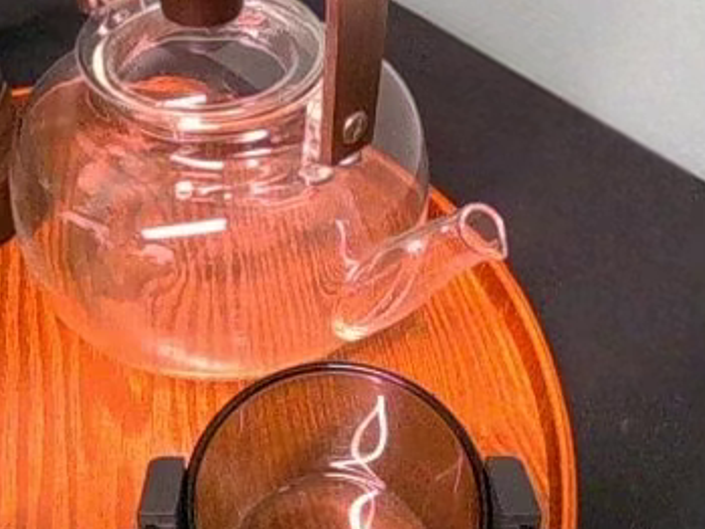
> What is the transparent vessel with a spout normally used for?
Brewing and pouring tea.
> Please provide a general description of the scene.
A clear glass teapot with a dark brown handle rests on a round, orange-toned tray, which sits on a dark surface. In the foreground, a tinted transparent cup is positioned between two dark gripper fingers. A pale area is visible in the upper right corner.
> need distance the teapot near <213, 182> to pixel <554, 483>
A rough figure will do.
13 cm
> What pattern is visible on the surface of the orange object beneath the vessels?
It displays a streaked wood-grain pattern.
